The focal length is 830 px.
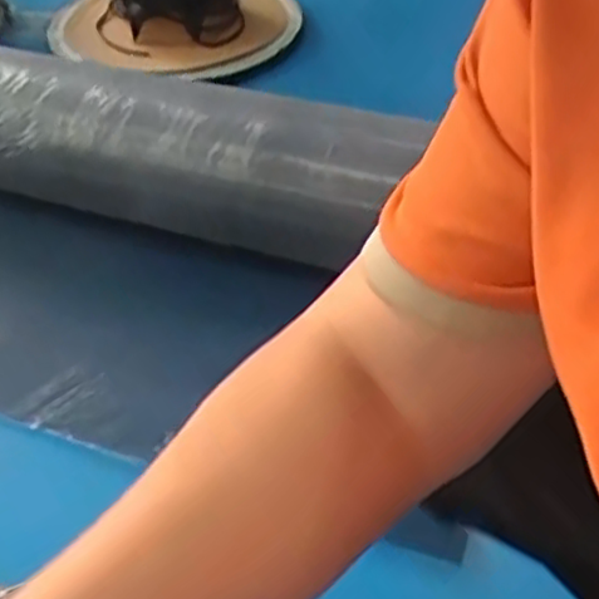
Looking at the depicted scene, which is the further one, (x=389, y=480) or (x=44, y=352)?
(x=44, y=352)

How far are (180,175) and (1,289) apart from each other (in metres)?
0.25

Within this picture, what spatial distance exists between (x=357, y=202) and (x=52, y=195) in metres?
0.37

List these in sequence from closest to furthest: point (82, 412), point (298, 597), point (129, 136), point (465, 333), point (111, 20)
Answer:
point (465, 333) → point (298, 597) → point (82, 412) → point (129, 136) → point (111, 20)

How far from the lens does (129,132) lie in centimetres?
100.2

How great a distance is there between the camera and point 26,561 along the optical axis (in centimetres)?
80.5

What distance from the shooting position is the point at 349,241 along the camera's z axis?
106.1 cm

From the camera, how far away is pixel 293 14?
1553 mm

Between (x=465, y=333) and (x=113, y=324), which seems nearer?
(x=465, y=333)

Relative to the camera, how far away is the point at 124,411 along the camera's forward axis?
0.93 metres

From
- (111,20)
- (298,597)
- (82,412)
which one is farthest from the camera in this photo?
(111,20)

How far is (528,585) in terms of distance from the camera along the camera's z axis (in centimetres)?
72.3

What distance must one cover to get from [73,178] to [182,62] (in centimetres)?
49.8

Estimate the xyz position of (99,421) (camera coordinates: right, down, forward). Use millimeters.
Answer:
(-219, 133, 905)

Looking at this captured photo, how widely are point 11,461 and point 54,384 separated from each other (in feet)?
0.35

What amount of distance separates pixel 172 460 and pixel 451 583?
0.43m

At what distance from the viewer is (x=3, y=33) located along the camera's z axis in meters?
1.56

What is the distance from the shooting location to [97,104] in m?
1.03

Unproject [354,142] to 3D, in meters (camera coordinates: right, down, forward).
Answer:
(0.064, -0.181, 0.962)

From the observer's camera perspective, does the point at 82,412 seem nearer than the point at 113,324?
Yes

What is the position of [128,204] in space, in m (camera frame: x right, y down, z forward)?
(-0.207, -0.115, 0.998)

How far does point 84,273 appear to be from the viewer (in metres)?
1.00

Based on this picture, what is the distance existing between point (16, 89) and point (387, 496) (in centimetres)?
87.4
